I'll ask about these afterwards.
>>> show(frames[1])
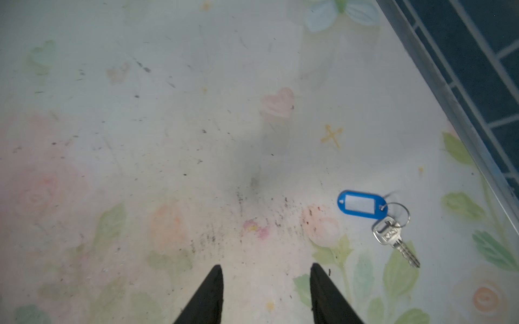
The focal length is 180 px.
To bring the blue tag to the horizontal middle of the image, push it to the left.
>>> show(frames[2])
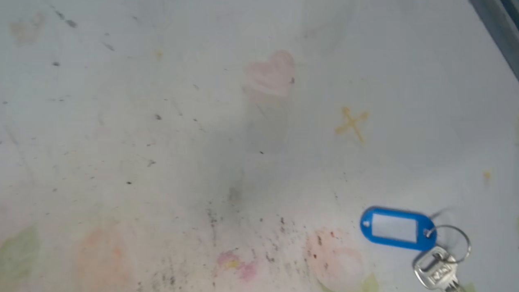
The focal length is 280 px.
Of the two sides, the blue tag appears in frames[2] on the right.
